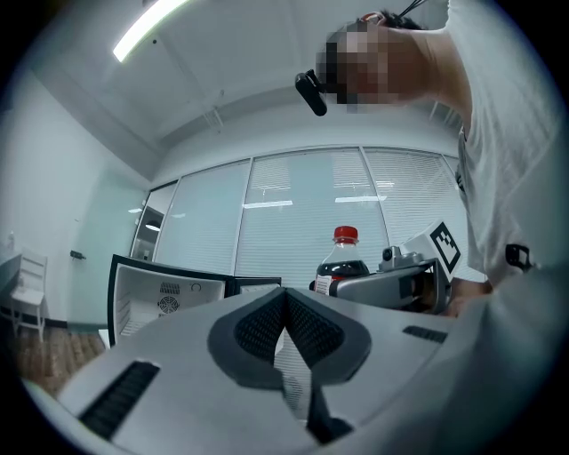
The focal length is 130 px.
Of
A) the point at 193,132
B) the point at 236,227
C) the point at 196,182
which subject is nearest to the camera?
the point at 236,227

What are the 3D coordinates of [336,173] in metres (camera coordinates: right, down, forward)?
(0.423, -0.436, 1.029)

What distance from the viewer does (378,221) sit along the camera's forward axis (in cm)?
83.7

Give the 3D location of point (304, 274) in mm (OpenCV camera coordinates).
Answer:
(121, 302, 815)

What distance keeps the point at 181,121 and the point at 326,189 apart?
7.704 ft

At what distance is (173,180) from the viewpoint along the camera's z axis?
148.5cm

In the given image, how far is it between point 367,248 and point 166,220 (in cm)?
197.5

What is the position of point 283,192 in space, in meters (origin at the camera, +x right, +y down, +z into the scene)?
(-0.017, -0.274, 1.061)

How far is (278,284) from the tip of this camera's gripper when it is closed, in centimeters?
73.5

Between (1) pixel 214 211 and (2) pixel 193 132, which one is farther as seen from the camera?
(2) pixel 193 132

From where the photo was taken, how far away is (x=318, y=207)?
0.957 meters

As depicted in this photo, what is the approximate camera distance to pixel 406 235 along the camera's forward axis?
75.9 centimetres

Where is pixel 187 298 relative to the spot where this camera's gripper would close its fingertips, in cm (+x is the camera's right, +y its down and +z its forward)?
(-47.2, 28.7, 39.8)

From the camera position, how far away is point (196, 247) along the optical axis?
104.8 cm

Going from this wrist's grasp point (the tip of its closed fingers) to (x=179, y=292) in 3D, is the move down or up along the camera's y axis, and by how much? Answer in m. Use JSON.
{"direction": "down", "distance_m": 0.254}

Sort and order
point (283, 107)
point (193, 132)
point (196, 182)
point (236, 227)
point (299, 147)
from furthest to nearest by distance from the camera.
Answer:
point (193, 132), point (283, 107), point (196, 182), point (299, 147), point (236, 227)

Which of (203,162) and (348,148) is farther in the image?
(203,162)

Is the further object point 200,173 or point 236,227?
point 200,173

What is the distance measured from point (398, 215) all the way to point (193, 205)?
1.849m

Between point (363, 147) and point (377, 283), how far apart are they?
1424 mm

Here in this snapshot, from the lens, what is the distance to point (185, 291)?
51.1cm

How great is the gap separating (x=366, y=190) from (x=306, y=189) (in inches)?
18.74

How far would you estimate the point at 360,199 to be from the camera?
91.7 cm

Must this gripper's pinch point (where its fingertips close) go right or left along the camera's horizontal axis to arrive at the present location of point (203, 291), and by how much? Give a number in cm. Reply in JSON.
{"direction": "left", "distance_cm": 41.6}

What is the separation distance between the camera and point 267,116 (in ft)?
5.009

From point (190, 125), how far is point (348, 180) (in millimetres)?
2554

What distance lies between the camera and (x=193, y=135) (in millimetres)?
1834
